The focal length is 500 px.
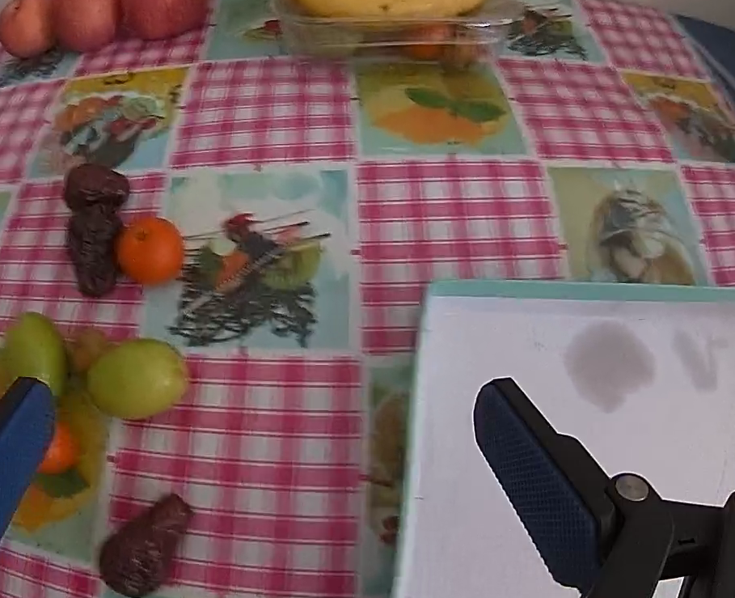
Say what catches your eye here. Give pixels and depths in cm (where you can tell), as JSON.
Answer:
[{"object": "lone orange", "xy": [149, 248], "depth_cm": 24.6}, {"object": "white tray", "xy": [611, 294], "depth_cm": 25.0}, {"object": "clear plastic box", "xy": [392, 31]}]

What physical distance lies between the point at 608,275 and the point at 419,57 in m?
0.21

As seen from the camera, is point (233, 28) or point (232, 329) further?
point (233, 28)

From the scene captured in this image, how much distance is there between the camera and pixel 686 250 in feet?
0.95

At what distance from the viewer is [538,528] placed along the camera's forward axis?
0.279 ft

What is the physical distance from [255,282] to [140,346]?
0.08 meters

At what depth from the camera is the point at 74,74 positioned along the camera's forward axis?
13.85 inches

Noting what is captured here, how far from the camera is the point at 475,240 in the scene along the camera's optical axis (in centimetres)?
28.8

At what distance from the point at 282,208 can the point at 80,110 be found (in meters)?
0.20

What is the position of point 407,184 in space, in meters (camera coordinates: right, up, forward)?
(0.026, 0.069, 0.300)

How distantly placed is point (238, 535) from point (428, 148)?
0.822ft

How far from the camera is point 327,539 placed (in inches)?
8.44

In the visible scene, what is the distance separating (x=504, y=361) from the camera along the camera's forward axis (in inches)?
9.97

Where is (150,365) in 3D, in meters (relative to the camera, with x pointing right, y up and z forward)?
(-0.098, -0.033, 0.213)

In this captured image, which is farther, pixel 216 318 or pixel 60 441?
pixel 216 318

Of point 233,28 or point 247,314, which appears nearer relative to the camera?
point 247,314

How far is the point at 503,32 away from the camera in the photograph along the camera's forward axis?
0.32m

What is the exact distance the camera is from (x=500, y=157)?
30.9 centimetres
